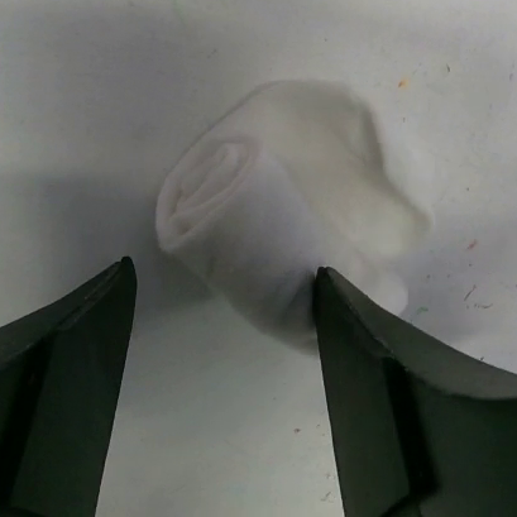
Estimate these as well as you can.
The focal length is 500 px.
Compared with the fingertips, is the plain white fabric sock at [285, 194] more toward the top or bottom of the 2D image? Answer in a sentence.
The plain white fabric sock at [285, 194] is nearer the top of the 2D image than the fingertips.

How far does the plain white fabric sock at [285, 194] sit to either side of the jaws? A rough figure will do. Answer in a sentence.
The horizontal offset in the image from the tool tip to the plain white fabric sock at [285, 194] is 2cm right.

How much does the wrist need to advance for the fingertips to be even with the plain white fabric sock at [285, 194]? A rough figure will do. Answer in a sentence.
The plain white fabric sock at [285, 194] lies ahead of the gripper tips, along the gripper axis, by 2cm.

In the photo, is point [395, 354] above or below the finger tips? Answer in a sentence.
In the photo, point [395, 354] is below the finger tips.

